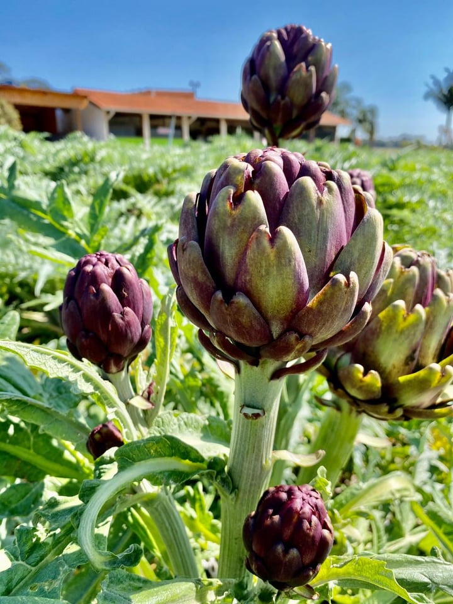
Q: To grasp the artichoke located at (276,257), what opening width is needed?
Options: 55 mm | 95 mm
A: 95 mm
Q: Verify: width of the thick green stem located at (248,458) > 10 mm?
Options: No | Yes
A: Yes
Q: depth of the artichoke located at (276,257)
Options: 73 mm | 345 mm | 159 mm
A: 345 mm
